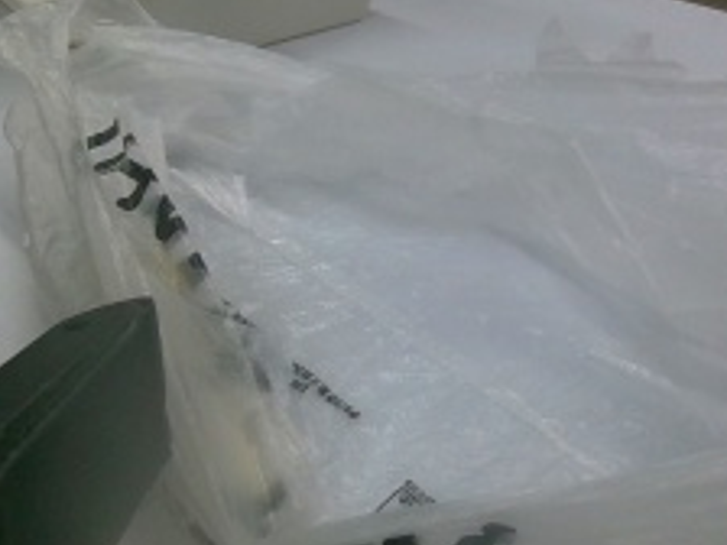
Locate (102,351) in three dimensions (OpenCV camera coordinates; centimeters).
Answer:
(-2.8, 0.9, 7.8)

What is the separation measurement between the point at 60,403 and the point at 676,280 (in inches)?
8.58

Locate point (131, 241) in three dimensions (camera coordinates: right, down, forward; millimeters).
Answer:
(-63, -8, 200)

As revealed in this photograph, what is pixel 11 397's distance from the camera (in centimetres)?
6.8

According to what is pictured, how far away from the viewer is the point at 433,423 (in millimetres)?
193

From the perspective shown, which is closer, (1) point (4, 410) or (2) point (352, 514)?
(1) point (4, 410)

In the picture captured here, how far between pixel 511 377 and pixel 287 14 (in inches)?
11.97

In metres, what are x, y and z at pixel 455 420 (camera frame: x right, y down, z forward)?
(0.026, 0.041, 0.194)

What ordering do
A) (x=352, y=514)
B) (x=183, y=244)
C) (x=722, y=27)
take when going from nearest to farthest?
(x=352, y=514) < (x=183, y=244) < (x=722, y=27)

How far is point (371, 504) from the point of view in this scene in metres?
0.173

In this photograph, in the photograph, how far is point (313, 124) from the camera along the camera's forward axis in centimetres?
30.0

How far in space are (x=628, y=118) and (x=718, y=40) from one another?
16.1cm

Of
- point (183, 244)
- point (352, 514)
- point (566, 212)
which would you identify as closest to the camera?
point (352, 514)

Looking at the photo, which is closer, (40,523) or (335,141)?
(40,523)

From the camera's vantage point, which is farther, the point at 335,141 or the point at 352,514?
the point at 335,141

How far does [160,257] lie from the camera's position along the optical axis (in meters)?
0.198

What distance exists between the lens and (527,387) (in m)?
0.202

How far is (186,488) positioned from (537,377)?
0.350ft

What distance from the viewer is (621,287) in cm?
23.7

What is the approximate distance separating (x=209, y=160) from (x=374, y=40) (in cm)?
18.9

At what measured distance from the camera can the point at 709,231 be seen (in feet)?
0.852

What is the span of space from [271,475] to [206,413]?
0.79 inches

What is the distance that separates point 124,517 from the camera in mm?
83
